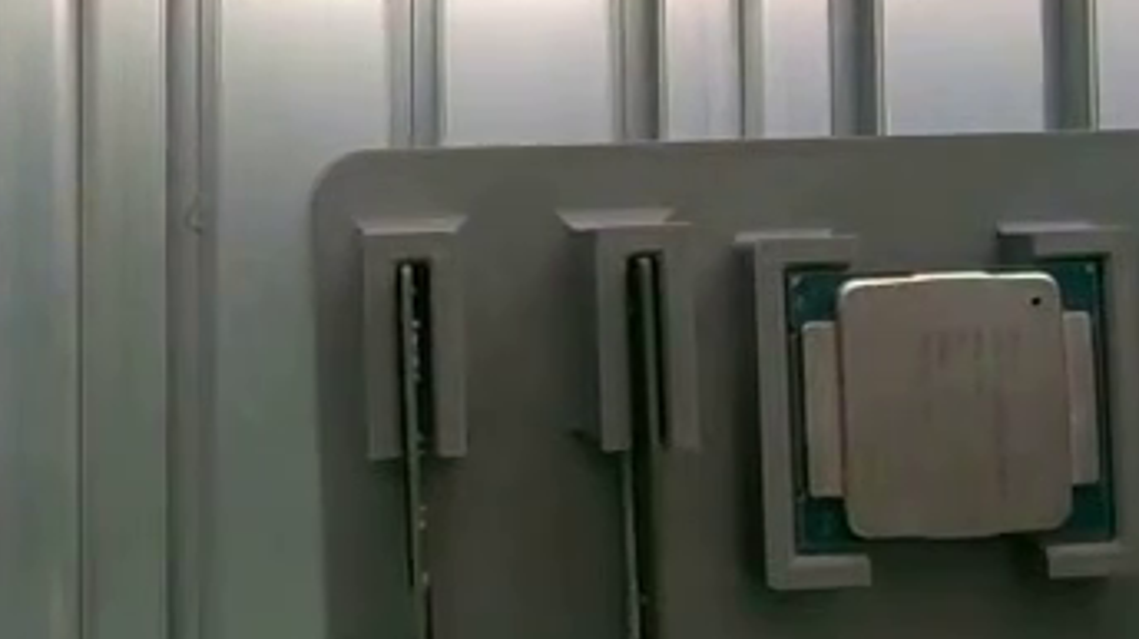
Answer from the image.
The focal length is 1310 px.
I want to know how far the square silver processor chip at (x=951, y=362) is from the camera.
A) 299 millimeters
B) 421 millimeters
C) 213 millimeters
C)
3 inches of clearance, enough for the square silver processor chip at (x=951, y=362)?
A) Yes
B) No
A)
